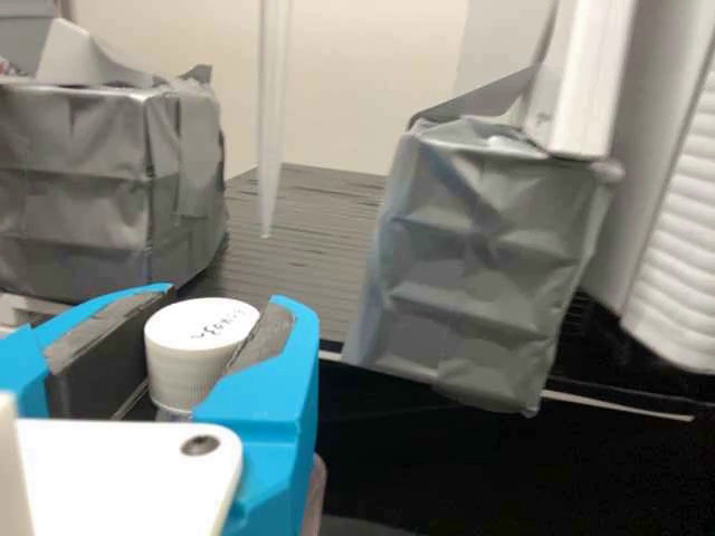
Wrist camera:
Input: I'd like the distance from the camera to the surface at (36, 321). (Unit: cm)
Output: 28.8 centimeters
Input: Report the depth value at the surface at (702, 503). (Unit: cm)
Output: 25.8 centimeters
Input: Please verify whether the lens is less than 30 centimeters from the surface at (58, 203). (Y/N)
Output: Y
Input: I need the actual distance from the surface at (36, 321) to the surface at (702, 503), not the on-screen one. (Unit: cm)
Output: 38.1 centimeters
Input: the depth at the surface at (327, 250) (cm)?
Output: 39.1 centimeters
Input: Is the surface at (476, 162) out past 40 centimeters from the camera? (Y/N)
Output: N
